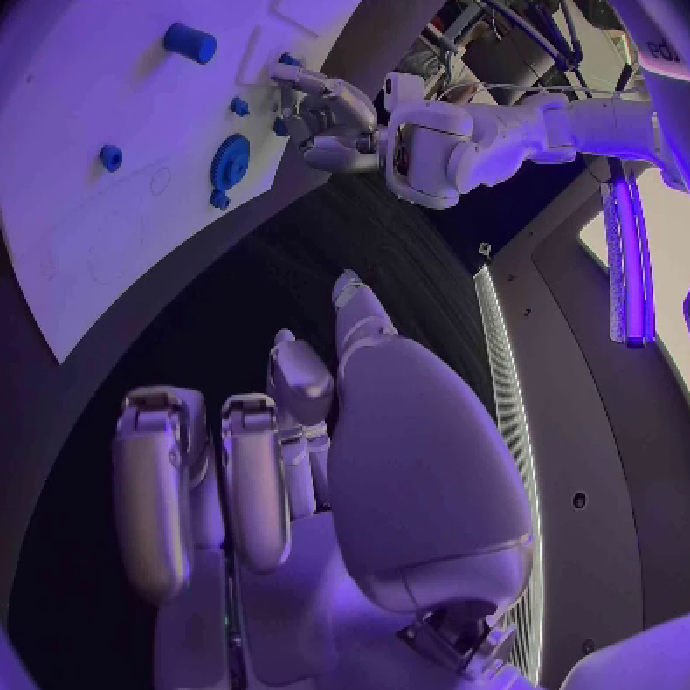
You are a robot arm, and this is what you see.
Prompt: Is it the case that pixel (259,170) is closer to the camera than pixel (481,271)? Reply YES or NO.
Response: YES

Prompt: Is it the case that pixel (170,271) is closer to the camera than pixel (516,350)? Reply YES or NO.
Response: YES

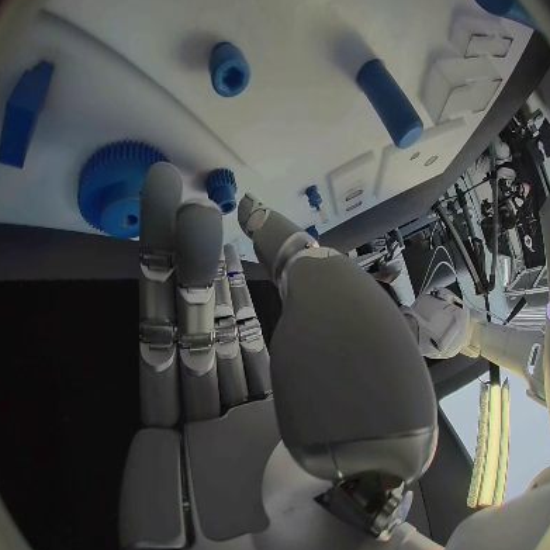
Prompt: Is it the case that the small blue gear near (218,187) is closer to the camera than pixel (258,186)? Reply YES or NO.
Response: YES

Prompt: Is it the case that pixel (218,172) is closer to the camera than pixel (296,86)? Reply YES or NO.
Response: NO

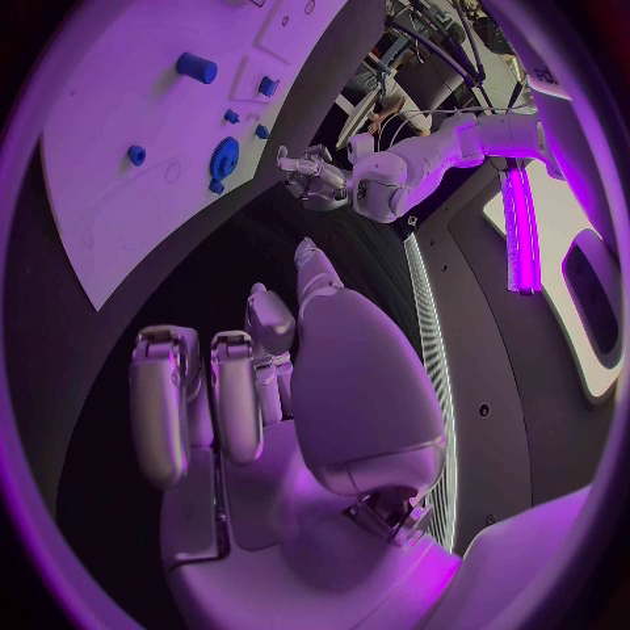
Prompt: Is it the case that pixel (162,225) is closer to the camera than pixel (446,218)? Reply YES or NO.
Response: YES

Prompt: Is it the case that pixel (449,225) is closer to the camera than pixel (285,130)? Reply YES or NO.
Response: NO

